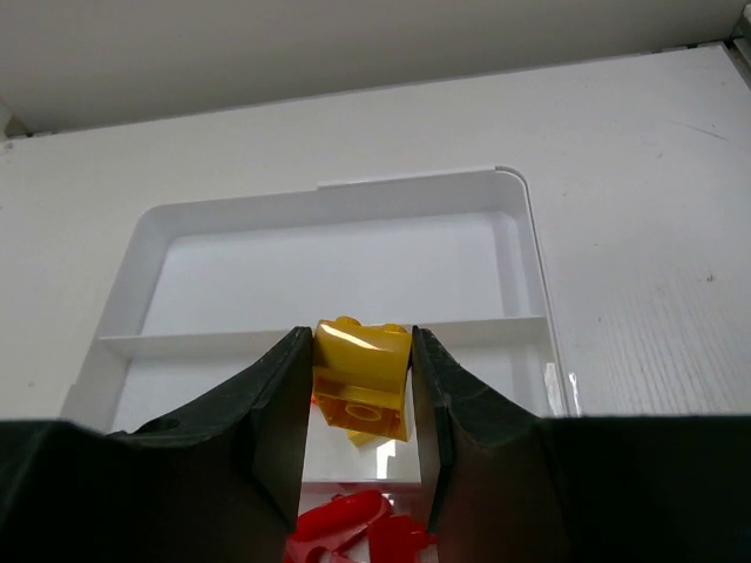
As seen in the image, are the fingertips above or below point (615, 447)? The fingertips appear above point (615, 447) in the image.
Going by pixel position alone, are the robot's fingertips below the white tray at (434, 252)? Yes.
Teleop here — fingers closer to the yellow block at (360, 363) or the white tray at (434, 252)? The yellow block is nearer.
